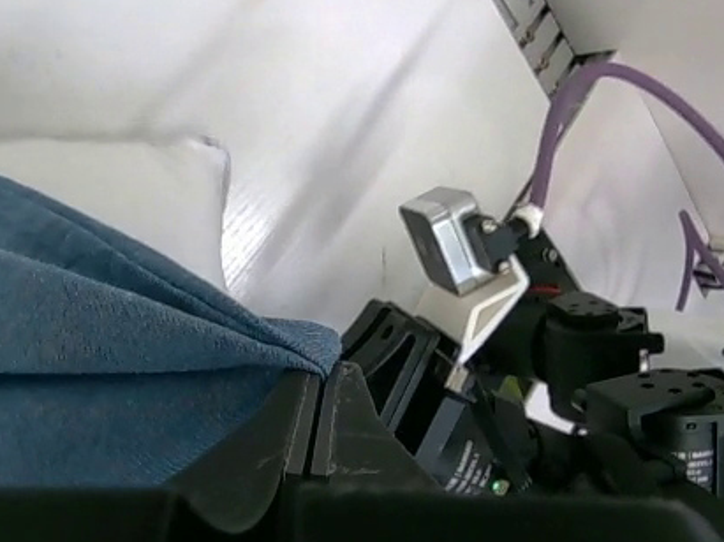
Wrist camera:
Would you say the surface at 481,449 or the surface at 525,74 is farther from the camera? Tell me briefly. The surface at 525,74, by depth.
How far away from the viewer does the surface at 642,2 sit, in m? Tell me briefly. The depth is 0.587 meters.
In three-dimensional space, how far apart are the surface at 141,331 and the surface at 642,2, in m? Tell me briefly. It's about 0.552 meters.
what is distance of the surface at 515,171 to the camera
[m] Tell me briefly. That's 0.584 meters.
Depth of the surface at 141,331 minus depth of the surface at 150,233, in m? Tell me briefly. Roughly -0.205 meters.
